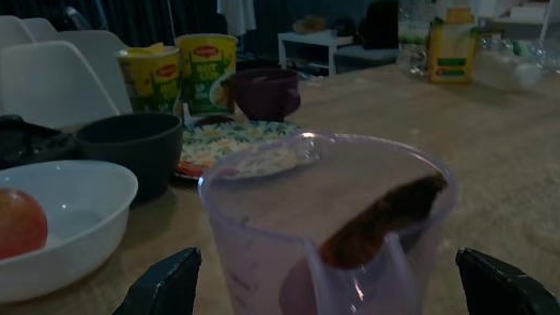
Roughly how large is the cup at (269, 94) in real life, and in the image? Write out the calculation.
Actual size ≈ 8.2 cm
Endpoints: (235, 94), (299, 94)
Size in the image = 299 − 235 = 64 px
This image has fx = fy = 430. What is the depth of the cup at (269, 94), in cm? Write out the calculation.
Distance from the camera = focal length × actual size / size in the image = 430 × 8.2 / 64 = 55.1 cm
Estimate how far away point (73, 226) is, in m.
0.318
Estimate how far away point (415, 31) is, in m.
0.832
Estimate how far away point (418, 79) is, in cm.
80.1
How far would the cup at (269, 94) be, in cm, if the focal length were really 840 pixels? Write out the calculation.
Distance from the camera = focal length × actual size / size in the image = 840 × 8.2 / 64 = 107.6 cm
